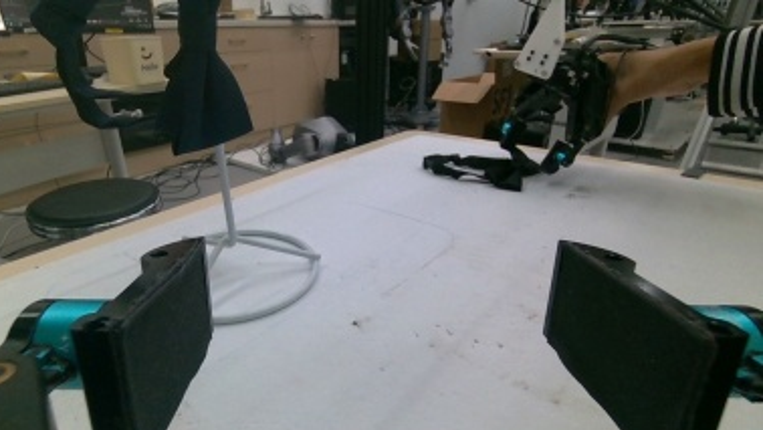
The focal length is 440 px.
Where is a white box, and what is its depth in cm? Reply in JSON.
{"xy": [132, 51], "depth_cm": 140.0}
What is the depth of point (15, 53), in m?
1.985
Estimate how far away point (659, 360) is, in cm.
6.8
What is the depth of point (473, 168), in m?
0.556
